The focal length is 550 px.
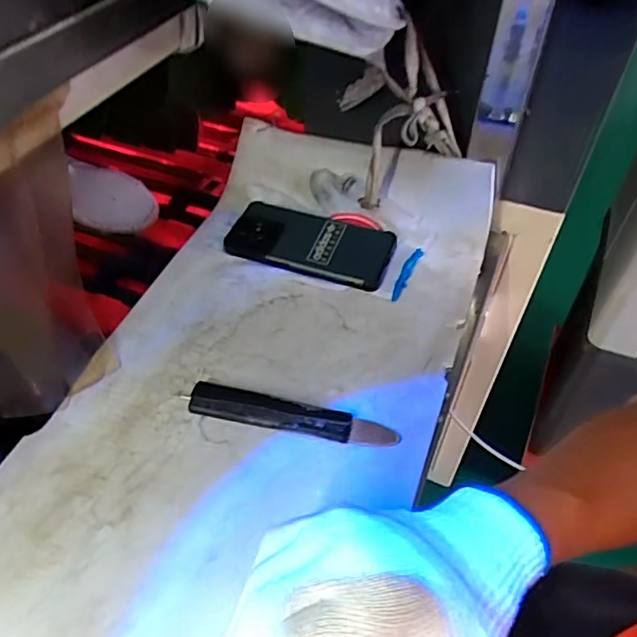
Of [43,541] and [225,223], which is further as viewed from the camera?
[225,223]

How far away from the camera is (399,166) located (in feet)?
1.911

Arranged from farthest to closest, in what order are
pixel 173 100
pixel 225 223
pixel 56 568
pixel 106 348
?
1. pixel 173 100
2. pixel 225 223
3. pixel 106 348
4. pixel 56 568

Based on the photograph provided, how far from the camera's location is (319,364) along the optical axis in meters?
0.484

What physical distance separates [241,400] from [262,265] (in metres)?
0.157

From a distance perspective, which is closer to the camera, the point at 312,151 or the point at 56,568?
the point at 56,568

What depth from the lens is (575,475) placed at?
1.109 ft

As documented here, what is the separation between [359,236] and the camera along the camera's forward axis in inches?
22.35

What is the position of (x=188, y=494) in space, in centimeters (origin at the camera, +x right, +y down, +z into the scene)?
(-9.7, 13.1, 40.9)

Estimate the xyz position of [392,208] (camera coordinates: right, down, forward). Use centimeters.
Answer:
(7.7, -11.5, 57.4)

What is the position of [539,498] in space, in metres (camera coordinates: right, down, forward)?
(0.129, 0.104, 0.319)

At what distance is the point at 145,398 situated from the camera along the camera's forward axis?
45.8 centimetres

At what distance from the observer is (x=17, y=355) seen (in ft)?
1.365

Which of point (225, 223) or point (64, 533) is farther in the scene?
point (225, 223)

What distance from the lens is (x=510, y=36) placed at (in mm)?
453

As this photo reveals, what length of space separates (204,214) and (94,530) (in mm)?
410

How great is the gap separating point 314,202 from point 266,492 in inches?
12.80

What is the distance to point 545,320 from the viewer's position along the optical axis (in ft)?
4.415

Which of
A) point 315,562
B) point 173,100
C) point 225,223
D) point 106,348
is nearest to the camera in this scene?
point 315,562

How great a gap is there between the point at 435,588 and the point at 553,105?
0.458 meters

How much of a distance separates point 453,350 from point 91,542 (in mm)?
327

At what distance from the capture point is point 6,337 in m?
0.404

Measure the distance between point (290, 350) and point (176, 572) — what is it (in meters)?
0.201
